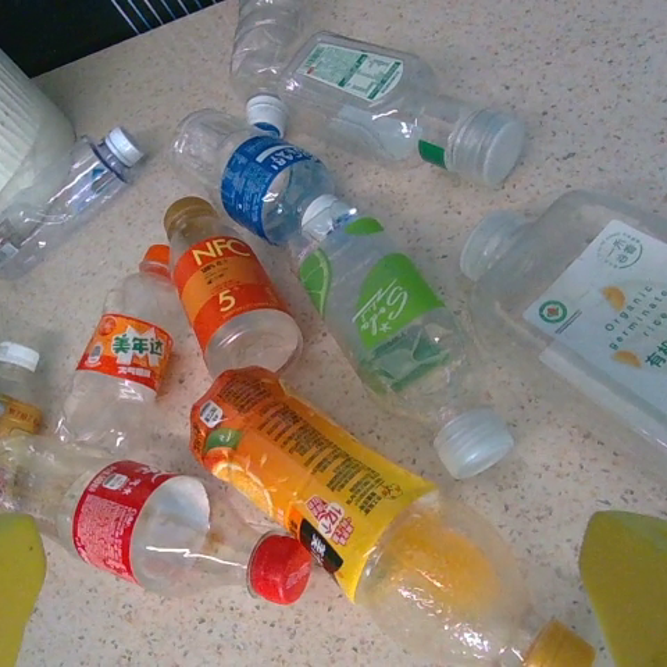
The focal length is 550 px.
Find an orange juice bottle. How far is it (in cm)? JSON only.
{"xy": [409, 552], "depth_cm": 21.6}
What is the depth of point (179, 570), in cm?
26.6
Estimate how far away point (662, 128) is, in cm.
29.8
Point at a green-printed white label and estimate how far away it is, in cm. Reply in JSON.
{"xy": [366, 75], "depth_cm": 33.3}
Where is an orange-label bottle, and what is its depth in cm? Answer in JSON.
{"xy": [221, 281], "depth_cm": 31.9}
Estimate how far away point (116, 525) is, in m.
0.279
